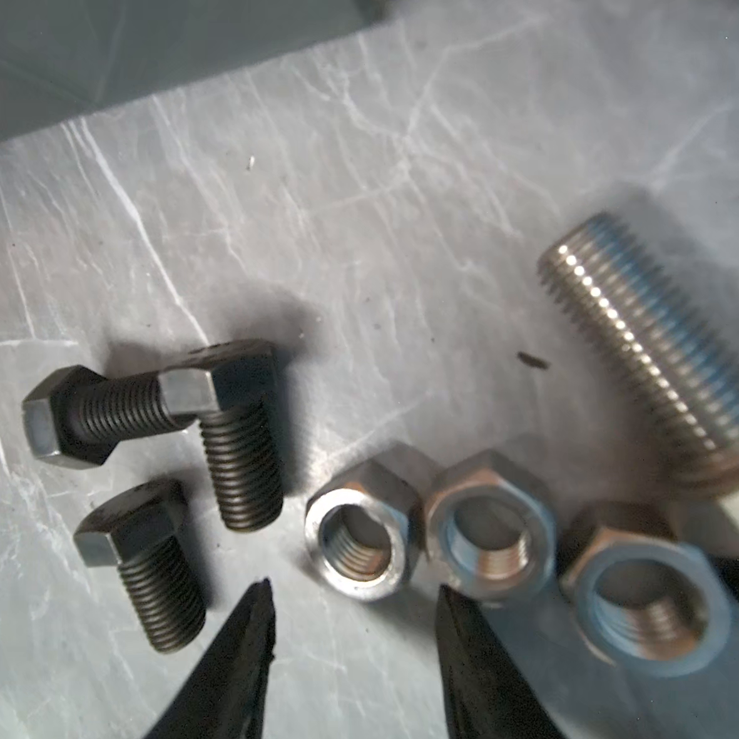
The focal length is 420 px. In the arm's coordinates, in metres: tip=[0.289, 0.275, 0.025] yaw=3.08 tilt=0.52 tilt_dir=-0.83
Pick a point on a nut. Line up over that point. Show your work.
Nut: pixel (365, 567)
Spot straight below the gripper: (349, 604)
Error right in the picture ≈ 0.003 m
Error up in the picture ≈ 0.008 m
Picture right, in the arm's axes = (cos(yaw), sin(yaw)) = (cos(3.08), sin(3.08)) = (-0.998, 0.062)
Picture up, in the arm's axes = (-sin(yaw), cos(yaw)) = (-0.062, -0.998)
Move = error right × picture right + error up × picture up = 0.003 × (-0.998, 0.062) + 0.008 × (-0.062, -0.998) = (-0.003, -0.008) m
Goal = tip + move = (0.289, 0.275) + (-0.003, -0.008) = (0.286, 0.267) m
Distance to move = √((-0.003)² + (-0.008)²) = 0.009 m
Lined up already (within 0.02 m)? 0.009 < 0.02, so yes
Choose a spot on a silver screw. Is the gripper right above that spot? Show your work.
Silver screw: pixel (720, 426)
Spot straight below the gripper: (349, 604)
Error right in the picture ≈ 0.061 m
Error up in the picture ≈ 0.046 m
Picture right, in the arm's axes = (cos(yaw), sin(yaw)) = (cos(3.08), sin(3.08)) = (-0.998, 0.062)
Picture up, in the arm's axes = (-sin(yaw), cos(yaw)) = (-0.062, -0.998)
Move = error right × picture right + error up × picture up = 0.061 × (-0.998, 0.062) + 0.046 × (-0.062, -0.998) = (-0.064, -0.042) m
Goal = tip + move = (0.289, 0.275) + (-0.064, -0.042) = (0.225, 0.233) m
Distance to move = √((-0.064)² + (-0.042)²) = 0.077 m
Lined up (within 0.02 m)? 0.077 ≥ 0.02, so no
